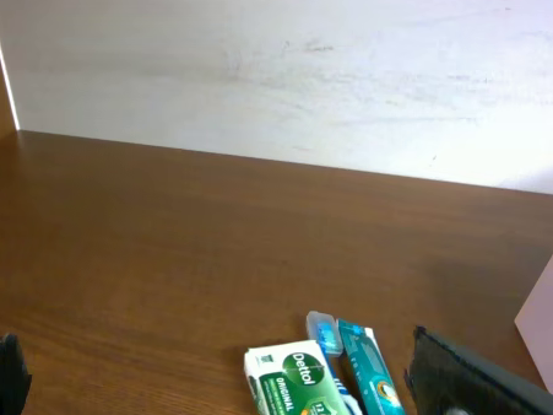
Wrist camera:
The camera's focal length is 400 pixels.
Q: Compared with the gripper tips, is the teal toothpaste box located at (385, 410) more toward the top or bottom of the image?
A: bottom
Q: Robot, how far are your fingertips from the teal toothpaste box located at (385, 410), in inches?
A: approx 8.1 in
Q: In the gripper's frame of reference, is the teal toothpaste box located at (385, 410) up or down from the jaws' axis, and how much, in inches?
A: 5.8 in down
